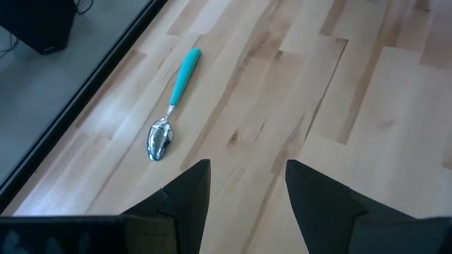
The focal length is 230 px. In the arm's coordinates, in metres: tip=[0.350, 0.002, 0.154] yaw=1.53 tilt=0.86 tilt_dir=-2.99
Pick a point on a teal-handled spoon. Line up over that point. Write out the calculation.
Teal-handled spoon: pixel (173, 102)
Going straight down, the gripper lands at: (270, 214)
Offset right in the image ≈ -0.130 m
Offset up in the image ≈ 0.160 m
Image right, in the arm's axes = (cos(yaw), sin(yaw)) = (cos(1.53), sin(1.53)) = (0.041, 0.999)
Image up, in the arm's axes = (-sin(yaw), cos(yaw)) = (-0.999, 0.041)
Move = offset right · image right + offset up · image up = -0.130 · (0.041, 0.999) + 0.160 · (-0.999, 0.041) = (-0.165, -0.123) m
Target = tip + move = (0.350, 0.002) + (-0.165, -0.123) = (0.185, -0.121) m
Distance to move = √((-0.165)² + (-0.123)²) = 0.206 m
Lined up to begin with (within 0.02 m)? 0.206 ≥ 0.02, so no
